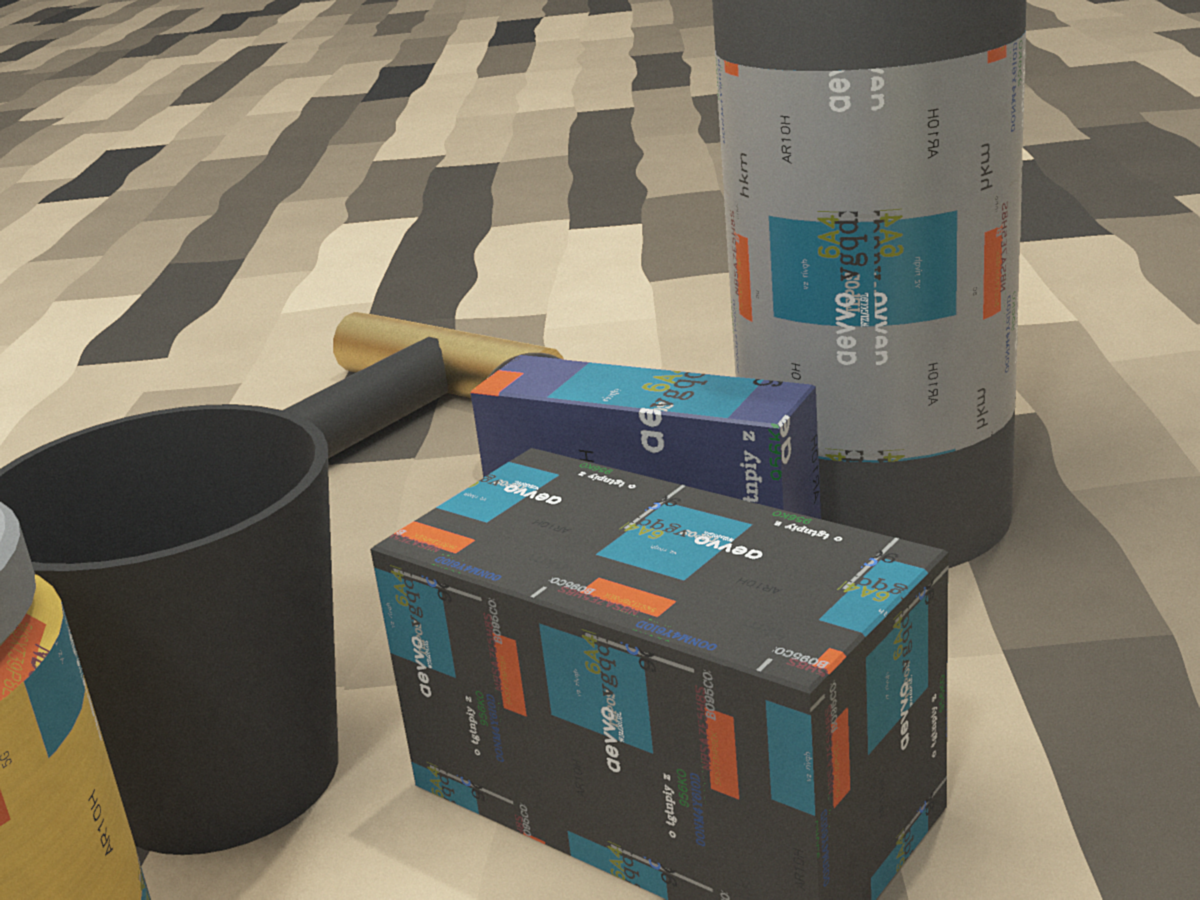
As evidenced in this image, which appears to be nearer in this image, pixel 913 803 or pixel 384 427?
pixel 913 803

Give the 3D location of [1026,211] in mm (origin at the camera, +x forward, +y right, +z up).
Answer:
(759, 225, 126)

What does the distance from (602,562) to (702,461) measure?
0.248 feet

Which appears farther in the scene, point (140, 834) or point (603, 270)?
point (603, 270)

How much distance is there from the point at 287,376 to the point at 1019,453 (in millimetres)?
323

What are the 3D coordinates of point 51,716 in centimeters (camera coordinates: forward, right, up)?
(25.6, -9.7, -4.7)

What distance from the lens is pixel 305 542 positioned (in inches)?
13.30

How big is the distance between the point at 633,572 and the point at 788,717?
5.5cm

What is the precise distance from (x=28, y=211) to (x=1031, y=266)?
66.5 centimetres

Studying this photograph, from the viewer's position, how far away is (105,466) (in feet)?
1.248

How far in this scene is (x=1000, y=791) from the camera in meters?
0.349

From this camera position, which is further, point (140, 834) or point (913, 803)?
point (140, 834)

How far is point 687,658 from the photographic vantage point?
290 millimetres

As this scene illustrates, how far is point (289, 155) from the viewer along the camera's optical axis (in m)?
1.050

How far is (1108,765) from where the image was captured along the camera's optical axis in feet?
1.161

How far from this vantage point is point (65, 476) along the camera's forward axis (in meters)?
0.374

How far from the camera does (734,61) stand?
0.401 m

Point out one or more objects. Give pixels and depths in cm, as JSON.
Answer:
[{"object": "cup", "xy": [195, 617], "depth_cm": 32.0}]
